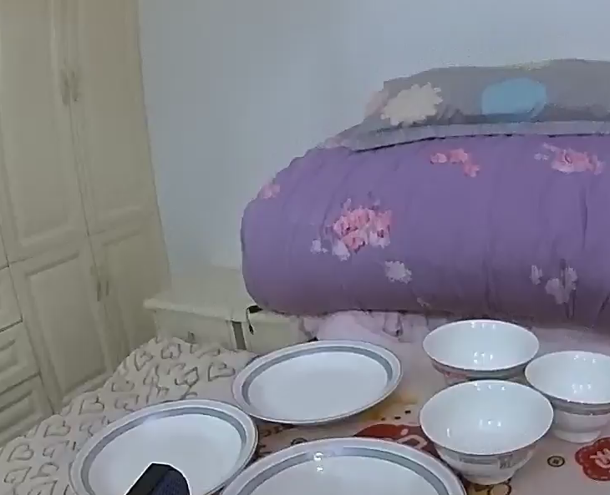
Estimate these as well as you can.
I want to know how far the point at (311, 274) is from the camera. Reply in plain English. The point at (311, 274) has a depth from the camera of 0.98 m.
What is the distance between the camera and the point at (365, 253)? Reply in plain English. The point at (365, 253) has a depth from the camera of 0.91 m.
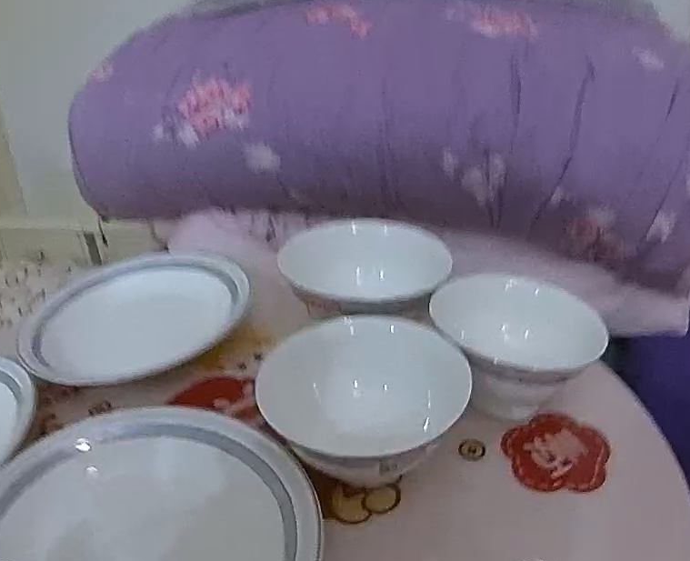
I want to know how far the point at (634, 365) is from the camera. Reply in plain English. The point at (634, 365) has a depth from the camera of 0.66 m.
What is the distance between the camera and the point at (355, 397)? Reply in plain English. The point at (355, 397) has a depth from the camera of 0.33 m.
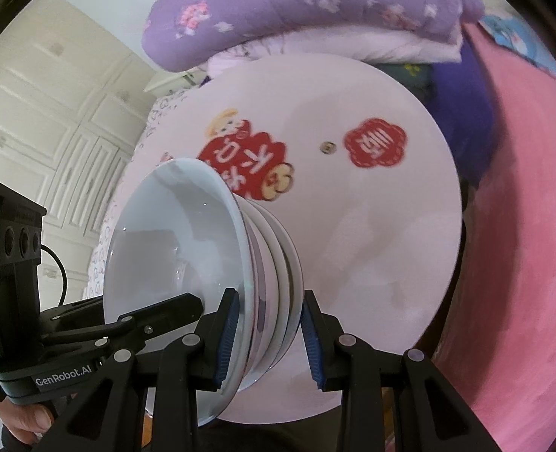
I want to know how far the point at (254, 138) is from the camera. Reply in plain English. The point at (254, 138) has a depth from the camera of 0.31 m.
What is the distance between the camera and the point at (341, 199)? Reply in plain English. The point at (341, 199) has a depth from the camera of 0.23 m.
